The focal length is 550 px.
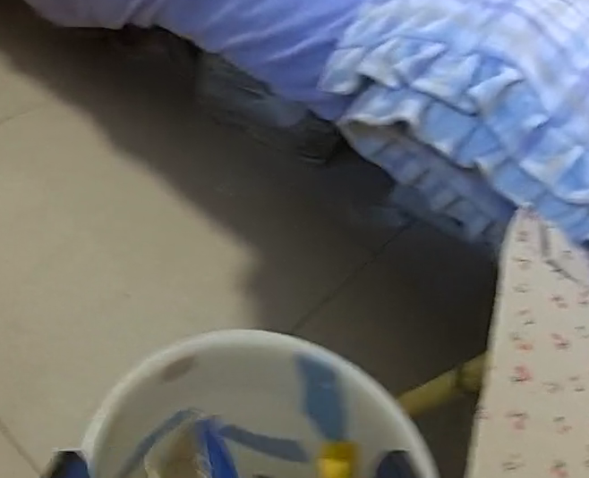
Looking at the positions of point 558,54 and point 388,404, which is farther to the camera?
point 558,54

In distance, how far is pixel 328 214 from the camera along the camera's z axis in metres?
0.947

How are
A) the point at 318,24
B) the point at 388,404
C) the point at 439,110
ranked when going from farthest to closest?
the point at 318,24
the point at 439,110
the point at 388,404

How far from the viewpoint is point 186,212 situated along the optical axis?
0.834 m

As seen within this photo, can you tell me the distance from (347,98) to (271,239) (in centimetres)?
31.9

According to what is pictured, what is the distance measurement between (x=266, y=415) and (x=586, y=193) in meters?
0.364

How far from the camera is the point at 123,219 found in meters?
0.779

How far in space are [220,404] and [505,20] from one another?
45.2 cm

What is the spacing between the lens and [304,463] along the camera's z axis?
14.03 inches

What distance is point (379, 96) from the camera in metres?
0.552

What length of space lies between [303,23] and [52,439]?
0.574 metres

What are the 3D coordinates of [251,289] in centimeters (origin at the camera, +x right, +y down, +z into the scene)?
(-6.0, 7.1, 76.8)

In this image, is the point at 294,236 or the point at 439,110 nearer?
the point at 439,110

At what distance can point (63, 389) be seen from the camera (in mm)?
563

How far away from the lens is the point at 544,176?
495 mm

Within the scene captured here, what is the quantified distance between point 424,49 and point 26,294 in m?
0.547

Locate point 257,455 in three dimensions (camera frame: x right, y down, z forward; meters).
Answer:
(-0.025, 0.155, 0.373)

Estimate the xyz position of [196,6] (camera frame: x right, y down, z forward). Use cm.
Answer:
(-13.2, -33.9, 73.6)

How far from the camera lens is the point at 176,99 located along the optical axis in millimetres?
1051

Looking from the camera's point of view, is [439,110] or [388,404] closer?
[388,404]

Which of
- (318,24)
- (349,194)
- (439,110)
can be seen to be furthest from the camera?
(349,194)

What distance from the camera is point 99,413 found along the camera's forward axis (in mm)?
233

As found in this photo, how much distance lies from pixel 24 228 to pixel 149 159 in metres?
0.260
